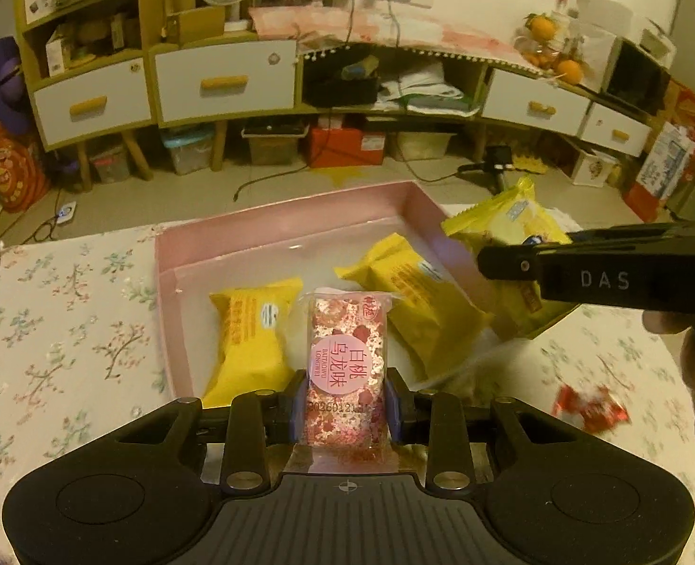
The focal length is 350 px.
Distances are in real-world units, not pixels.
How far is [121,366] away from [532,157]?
1501 mm

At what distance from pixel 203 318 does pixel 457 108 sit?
3.205 feet

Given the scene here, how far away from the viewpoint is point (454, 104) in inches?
36.71

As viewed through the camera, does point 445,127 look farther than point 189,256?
Yes

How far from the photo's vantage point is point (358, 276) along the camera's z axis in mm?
275

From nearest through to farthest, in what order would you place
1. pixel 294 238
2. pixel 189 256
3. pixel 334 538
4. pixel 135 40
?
pixel 334 538 → pixel 189 256 → pixel 294 238 → pixel 135 40

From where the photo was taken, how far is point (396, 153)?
3.568ft

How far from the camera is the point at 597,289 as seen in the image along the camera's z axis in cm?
10.0

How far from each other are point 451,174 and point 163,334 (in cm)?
107.8

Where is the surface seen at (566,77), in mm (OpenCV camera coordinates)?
(802, -762, 957)

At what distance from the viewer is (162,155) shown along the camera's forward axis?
37.82 inches

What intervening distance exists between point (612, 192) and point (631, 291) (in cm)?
170.6

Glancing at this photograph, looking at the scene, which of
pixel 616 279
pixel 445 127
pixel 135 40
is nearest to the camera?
pixel 616 279

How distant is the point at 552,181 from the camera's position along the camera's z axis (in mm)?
1214

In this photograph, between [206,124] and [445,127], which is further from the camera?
[445,127]

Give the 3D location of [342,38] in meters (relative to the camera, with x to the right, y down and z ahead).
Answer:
(-0.015, -0.623, 0.746)

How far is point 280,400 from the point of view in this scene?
10.7 centimetres

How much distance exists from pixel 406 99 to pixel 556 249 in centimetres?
93.2

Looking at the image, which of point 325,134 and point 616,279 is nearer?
point 616,279

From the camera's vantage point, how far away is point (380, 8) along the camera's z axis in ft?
2.832

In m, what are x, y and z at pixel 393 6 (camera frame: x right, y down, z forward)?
(0.147, -0.900, 0.886)

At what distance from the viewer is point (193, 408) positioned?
0.089 metres

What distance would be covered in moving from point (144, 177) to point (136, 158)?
74mm
